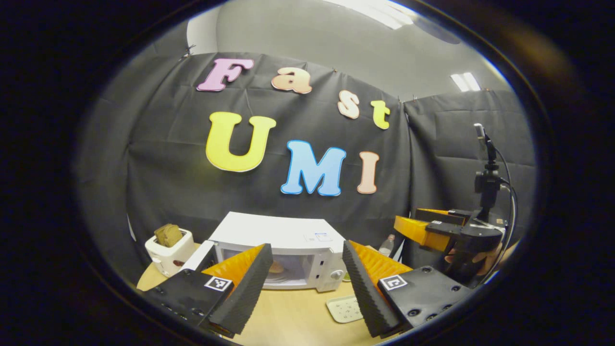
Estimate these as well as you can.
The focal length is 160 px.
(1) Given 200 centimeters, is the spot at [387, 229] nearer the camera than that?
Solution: Yes
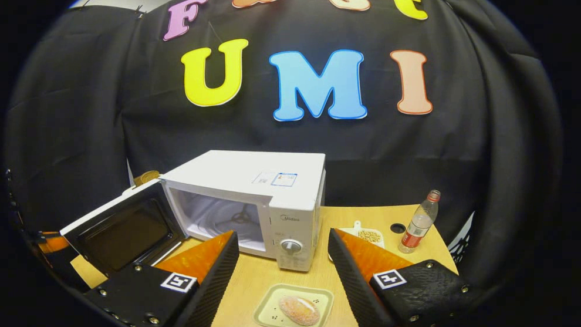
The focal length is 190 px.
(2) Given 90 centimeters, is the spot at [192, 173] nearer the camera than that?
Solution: Yes
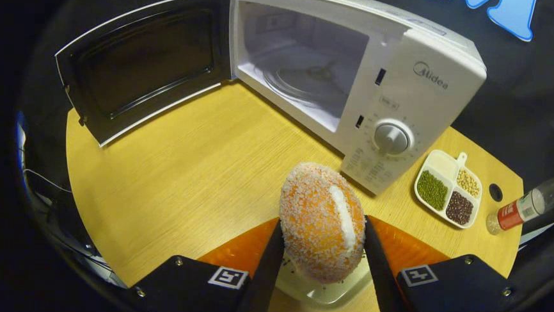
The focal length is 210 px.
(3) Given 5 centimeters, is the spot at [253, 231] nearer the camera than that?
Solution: No
